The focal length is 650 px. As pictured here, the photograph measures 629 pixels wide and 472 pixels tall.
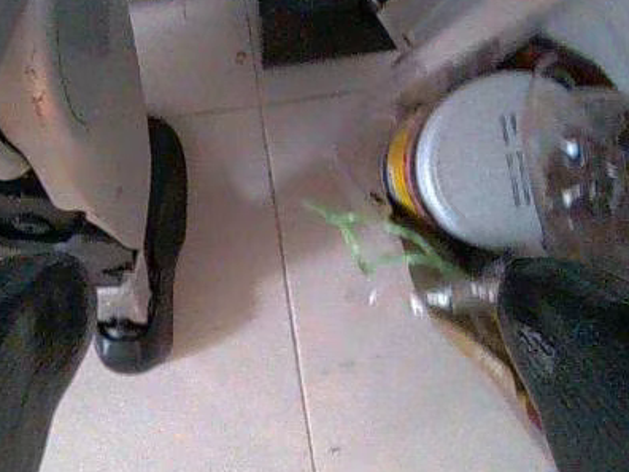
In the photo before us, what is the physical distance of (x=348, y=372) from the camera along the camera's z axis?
559mm

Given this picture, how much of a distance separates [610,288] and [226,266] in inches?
19.18

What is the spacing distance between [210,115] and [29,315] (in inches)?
19.38

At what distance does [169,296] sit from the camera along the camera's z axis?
55.0 centimetres

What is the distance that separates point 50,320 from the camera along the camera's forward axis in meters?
0.08

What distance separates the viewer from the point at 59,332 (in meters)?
0.09

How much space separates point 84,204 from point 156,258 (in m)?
0.29

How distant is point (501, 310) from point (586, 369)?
0.03 metres

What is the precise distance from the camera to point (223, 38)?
0.53m

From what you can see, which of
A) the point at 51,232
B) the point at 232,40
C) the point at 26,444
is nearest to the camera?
the point at 26,444

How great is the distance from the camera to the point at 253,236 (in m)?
0.56

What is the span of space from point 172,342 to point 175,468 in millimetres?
109

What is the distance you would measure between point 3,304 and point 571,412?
7.3 cm

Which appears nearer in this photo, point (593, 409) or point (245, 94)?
point (593, 409)

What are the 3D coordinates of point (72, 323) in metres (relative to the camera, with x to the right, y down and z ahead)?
(-0.035, 0.013, 0.092)

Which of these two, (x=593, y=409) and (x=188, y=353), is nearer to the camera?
(x=593, y=409)

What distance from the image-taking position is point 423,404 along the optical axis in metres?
0.56

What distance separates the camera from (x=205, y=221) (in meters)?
0.56

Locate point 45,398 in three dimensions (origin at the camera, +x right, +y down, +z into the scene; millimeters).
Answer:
(-36, 21, 83)

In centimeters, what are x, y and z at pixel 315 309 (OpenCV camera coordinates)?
(0.0, 6.3, 55.9)

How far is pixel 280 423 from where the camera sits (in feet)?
1.83

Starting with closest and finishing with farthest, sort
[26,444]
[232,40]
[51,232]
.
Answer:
[26,444] < [51,232] < [232,40]

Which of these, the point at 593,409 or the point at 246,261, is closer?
the point at 593,409
